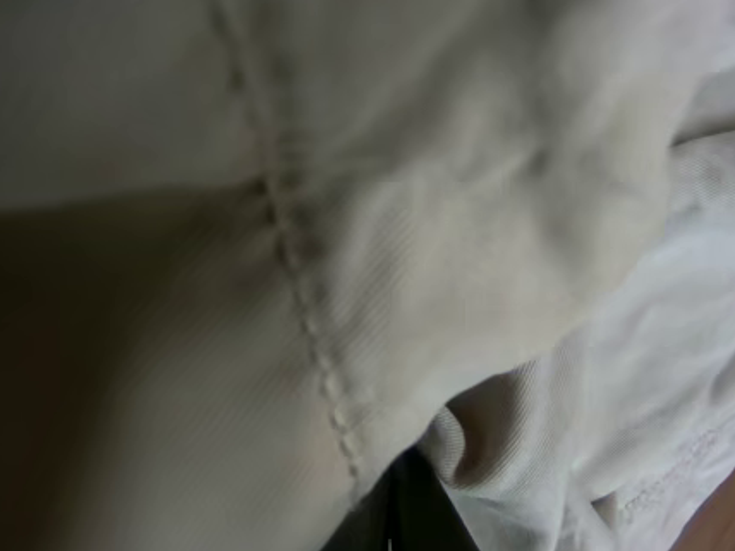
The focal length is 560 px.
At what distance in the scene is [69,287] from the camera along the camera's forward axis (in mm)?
64

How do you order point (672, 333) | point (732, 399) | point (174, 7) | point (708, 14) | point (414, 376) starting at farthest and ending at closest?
1. point (732, 399)
2. point (672, 333)
3. point (708, 14)
4. point (414, 376)
5. point (174, 7)

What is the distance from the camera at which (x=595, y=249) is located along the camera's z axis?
10.4 centimetres

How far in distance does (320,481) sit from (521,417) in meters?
0.041

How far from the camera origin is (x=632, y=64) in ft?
0.337

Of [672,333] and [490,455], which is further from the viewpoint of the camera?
[672,333]

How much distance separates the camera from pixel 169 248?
0.067m

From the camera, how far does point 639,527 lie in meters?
0.169

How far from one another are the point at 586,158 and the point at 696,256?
0.059 m

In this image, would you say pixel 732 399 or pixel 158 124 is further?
pixel 732 399

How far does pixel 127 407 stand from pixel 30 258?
0.79 inches

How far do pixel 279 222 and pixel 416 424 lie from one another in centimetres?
4.1

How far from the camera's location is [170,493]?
2.83 inches

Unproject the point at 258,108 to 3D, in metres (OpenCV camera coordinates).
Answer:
(-0.013, -0.020, 0.069)

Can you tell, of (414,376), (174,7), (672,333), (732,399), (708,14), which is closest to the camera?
(174,7)

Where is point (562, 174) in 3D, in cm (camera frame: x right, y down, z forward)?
(3.4, -1.8, 9.7)

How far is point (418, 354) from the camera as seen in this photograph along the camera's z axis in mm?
84

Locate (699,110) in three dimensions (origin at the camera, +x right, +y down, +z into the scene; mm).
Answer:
(80, -40, 130)

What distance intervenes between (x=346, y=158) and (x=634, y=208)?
2.57 inches

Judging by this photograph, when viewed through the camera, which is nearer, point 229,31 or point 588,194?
point 229,31

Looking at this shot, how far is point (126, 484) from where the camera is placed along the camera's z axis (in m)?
0.069

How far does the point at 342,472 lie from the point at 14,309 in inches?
1.88

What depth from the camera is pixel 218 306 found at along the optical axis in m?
0.069
